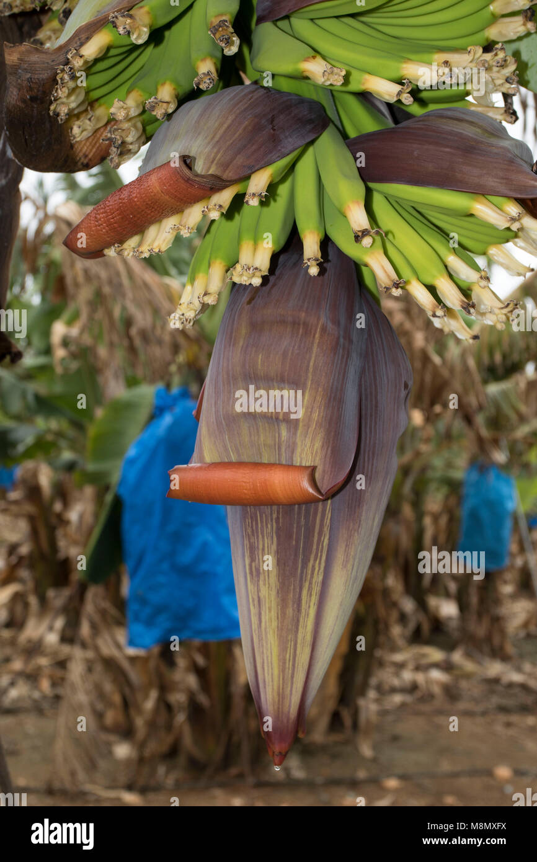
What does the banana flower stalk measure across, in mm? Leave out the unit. 124
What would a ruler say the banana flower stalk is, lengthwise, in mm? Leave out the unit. 300
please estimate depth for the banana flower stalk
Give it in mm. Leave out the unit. 579
